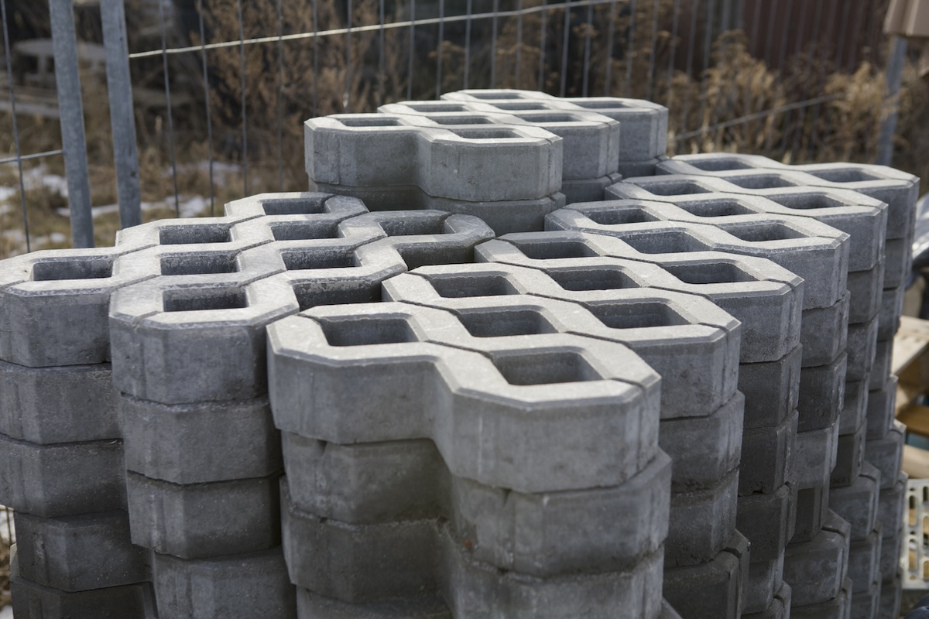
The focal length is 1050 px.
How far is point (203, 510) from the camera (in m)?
2.615
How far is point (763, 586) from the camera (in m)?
3.061
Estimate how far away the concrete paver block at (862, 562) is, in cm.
392.8
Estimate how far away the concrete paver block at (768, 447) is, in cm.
293.8
